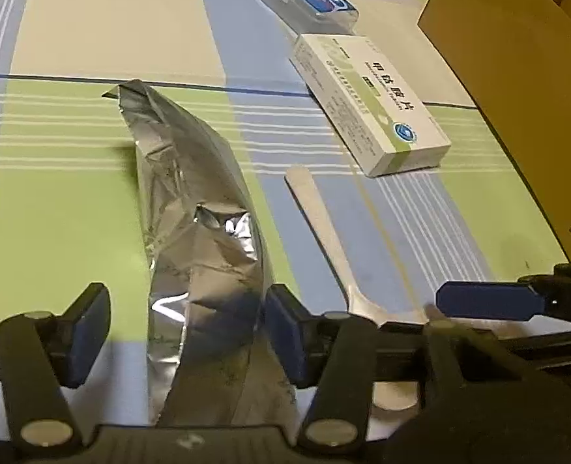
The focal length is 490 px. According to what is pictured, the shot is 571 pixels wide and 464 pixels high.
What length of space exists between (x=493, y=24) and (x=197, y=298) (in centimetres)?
38.9

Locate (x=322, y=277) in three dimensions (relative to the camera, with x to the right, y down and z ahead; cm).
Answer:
(2.0, 2.4, 25.5)

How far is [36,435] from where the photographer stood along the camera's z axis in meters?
0.058

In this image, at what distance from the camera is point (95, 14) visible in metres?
0.315

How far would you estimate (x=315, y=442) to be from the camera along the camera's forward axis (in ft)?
0.211

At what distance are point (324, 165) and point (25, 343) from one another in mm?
244

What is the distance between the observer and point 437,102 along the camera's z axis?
0.409 metres

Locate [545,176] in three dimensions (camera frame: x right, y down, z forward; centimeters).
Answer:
(21.9, -3.9, 36.4)

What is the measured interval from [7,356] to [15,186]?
6.66 inches

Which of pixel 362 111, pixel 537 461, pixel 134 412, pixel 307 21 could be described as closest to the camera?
pixel 537 461

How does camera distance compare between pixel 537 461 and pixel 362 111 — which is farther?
pixel 362 111

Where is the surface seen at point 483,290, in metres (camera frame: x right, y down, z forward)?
(0.098, 0.030, 0.223)

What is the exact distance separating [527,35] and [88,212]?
1.217 ft

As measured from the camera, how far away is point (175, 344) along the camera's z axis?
0.469 feet

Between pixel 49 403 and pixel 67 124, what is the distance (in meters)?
0.223

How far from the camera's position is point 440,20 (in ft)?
1.507

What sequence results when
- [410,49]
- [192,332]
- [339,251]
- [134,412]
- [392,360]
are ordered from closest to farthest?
[392,360], [192,332], [134,412], [339,251], [410,49]

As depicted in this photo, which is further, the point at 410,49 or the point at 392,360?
the point at 410,49

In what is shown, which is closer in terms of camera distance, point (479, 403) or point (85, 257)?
point (479, 403)

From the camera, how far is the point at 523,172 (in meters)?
0.388

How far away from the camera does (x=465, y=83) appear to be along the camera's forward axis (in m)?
0.442

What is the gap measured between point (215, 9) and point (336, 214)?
0.211 metres

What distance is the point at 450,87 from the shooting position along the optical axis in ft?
1.431
